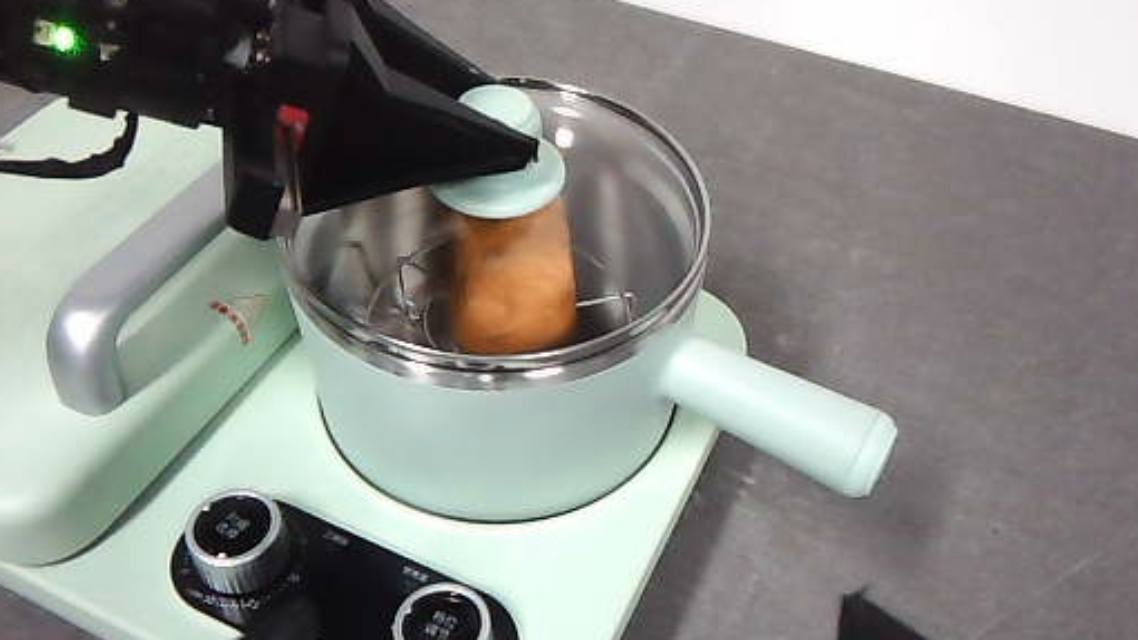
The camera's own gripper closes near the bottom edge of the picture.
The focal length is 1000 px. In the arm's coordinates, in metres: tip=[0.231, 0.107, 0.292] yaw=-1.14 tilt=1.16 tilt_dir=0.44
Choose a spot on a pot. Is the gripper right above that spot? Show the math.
Pot: at (492, 429)
Where the gripper would land: below the image
Error right in the image ≈ -0.032 m
Error up in the image ≈ 0.165 m
Image right, in the arm's axes = (cos(yaw), sin(yaw)) = (cos(-1.14), sin(-1.14)) = (0.418, -0.909)
Image up, in the arm's axes = (-sin(yaw), cos(yaw)) = (0.909, 0.418)
Move = error right * image right + error up * image up = -0.032 * (0.418, -0.909) + 0.165 * (0.909, 0.418) = (0.137, 0.098) m
New position = tip + move = (0.231, 0.107) + (0.137, 0.098) = (0.368, 0.205) m
Length of the move = sqrt(0.137^2 + 0.098^2) = 0.168 m
Lined up (within 0.02 m)? 0.168 >= 0.02, so no
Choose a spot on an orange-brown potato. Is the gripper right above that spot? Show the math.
Orange-brown potato: at (509, 279)
Where the gripper would land: below the image
Error right in the image ≈ -0.026 m
Error up in the image ≈ 0.218 m
Image right, in the arm's axes = (cos(yaw), sin(yaw)) = (cos(-1.14), sin(-1.14)) = (0.418, -0.909)
Image up, in the arm's axes = (-sin(yaw), cos(yaw)) = (0.909, 0.418)
Move = error right * image right + error up * image up = -0.026 * (0.418, -0.909) + 0.218 * (0.909, 0.418) = (0.187, 0.115) m
New position = tip + move = (0.231, 0.107) + (0.187, 0.115) = (0.418, 0.222) m
Length of the move = sqrt(0.187^2 + 0.115^2) = 0.220 m
Lined up (within 0.02 m)? 0.220 >= 0.02, so no
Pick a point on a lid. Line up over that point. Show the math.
Lid: at (637, 195)
Where the gripper would land: below the image
Error right in the image ≈ 0.021 m
Error up in the image ≈ 0.271 m
Image right, in the arm's axes = (cos(yaw), sin(yaw)) = (cos(-1.14), sin(-1.14)) = (0.418, -0.909)
Image up, in the arm's axes = (-sin(yaw), cos(yaw)) = (0.909, 0.418)
Move = error right * image right + error up * image up = 0.021 * (0.418, -0.909) + 0.271 * (0.909, 0.418) = (0.255, 0.094) m
New position = tip + move = (0.231, 0.107) + (0.255, 0.094) = (0.486, 0.201) m
Length of the move = sqrt(0.255^2 + 0.094^2) = 0.272 m
Lined up before moving (within 0.02 m)? 0.272 >= 0.02, so no
